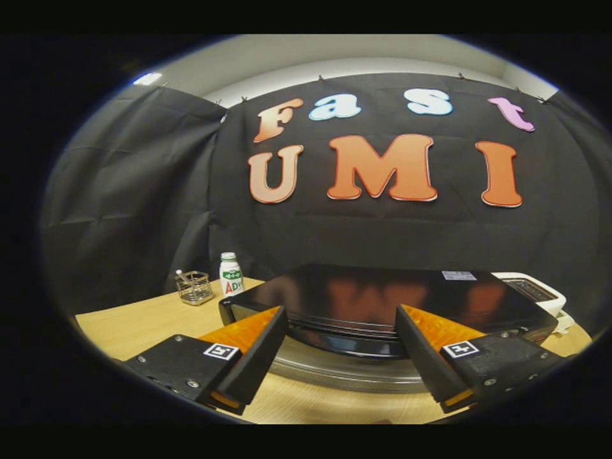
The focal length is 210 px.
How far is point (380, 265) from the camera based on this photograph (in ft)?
2.205

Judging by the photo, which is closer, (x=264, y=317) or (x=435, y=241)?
(x=264, y=317)

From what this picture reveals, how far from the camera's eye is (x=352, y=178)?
702 millimetres

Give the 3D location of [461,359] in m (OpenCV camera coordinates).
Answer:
(0.062, 0.063, 0.052)

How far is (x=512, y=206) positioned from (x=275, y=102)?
1.151 m

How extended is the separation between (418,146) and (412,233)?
349mm

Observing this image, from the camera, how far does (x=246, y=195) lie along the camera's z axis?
36.62 inches

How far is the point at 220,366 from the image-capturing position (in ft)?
0.210

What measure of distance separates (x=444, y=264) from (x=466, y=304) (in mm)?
506

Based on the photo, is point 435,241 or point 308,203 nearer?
point 435,241

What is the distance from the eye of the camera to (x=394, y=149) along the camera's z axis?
0.622 meters

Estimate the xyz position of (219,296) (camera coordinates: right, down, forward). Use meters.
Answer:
(-0.270, 0.226, 0.566)

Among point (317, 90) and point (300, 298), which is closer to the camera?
point (300, 298)

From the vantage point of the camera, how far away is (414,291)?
0.677 ft

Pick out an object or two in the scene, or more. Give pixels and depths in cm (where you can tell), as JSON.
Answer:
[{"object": "table", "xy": [132, 325]}, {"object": "silver bar", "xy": [343, 375]}, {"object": "wire basket", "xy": [194, 287]}, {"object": "white appliance", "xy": [534, 292]}, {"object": "toaster oven", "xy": [375, 299], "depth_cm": 19.3}, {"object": "small white bottle", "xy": [231, 274], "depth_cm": 46.4}]

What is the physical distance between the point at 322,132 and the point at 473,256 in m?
0.769

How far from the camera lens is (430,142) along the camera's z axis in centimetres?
55.8

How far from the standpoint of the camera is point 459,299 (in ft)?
0.540
